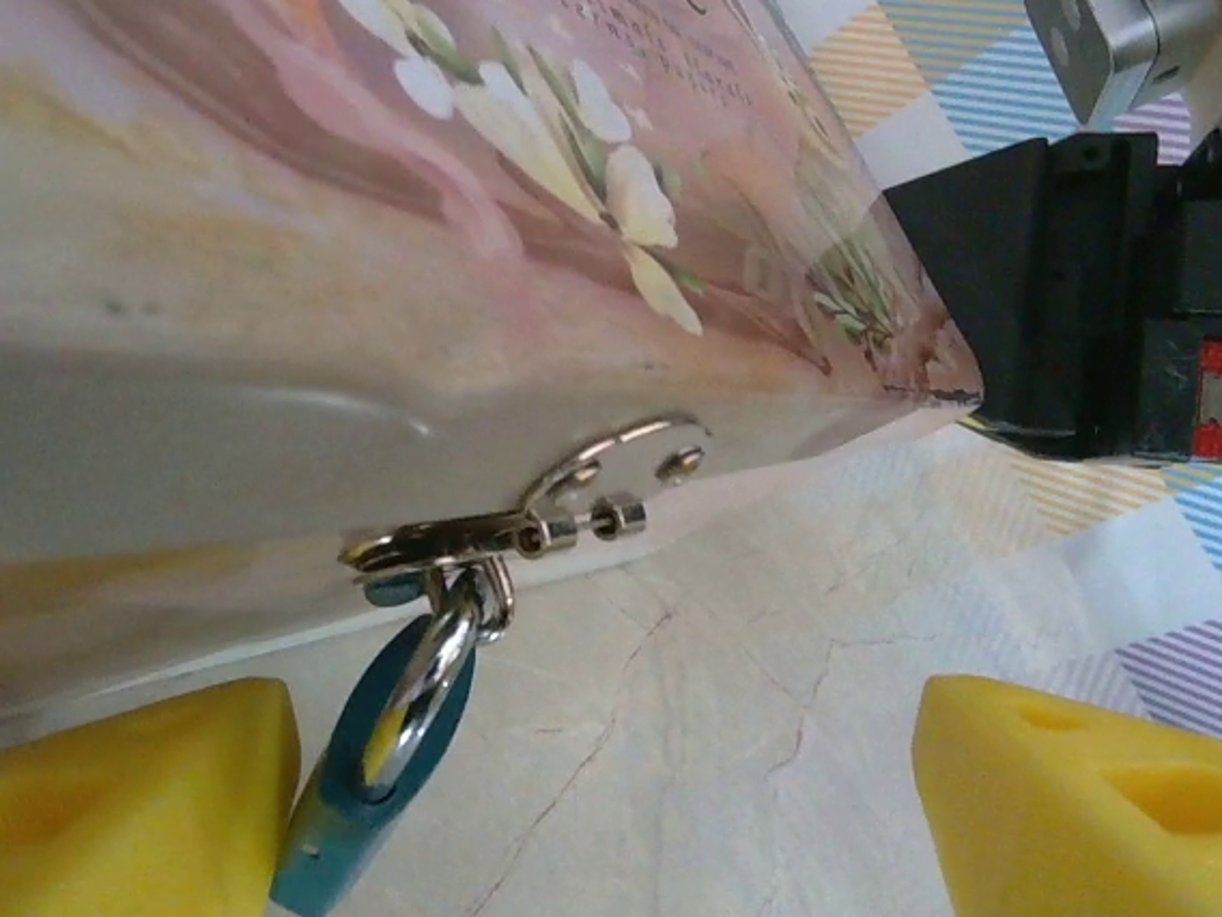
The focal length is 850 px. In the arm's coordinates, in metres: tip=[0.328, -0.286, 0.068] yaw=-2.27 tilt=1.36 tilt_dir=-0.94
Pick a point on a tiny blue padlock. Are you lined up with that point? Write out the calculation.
Tiny blue padlock: at (340, 829)
Spot straight below the gripper: (341, 830)
Offset right in the image ~ -0.020 m
Offset up in the image ~ -0.012 m
Image right, in the arm's axes = (cos(yaw), sin(yaw)) = (cos(-2.27), sin(-2.27)) = (-0.644, -0.765)
Image up, in the arm's axes = (-sin(yaw), cos(yaw)) = (0.765, -0.644)
Move = offset right * image right + offset up * image up = -0.020 * (-0.644, -0.765) + (-0.012) * (0.765, -0.644) = (0.004, 0.023) m
New position = tip + move = (0.328, -0.286) + (0.004, 0.023) = (0.332, -0.263) m
Distance to move = sqrt(0.004**2 + 0.023**2) = 0.023 m
Lined up (within 0.02 m)? 0.023 >= 0.02, so no
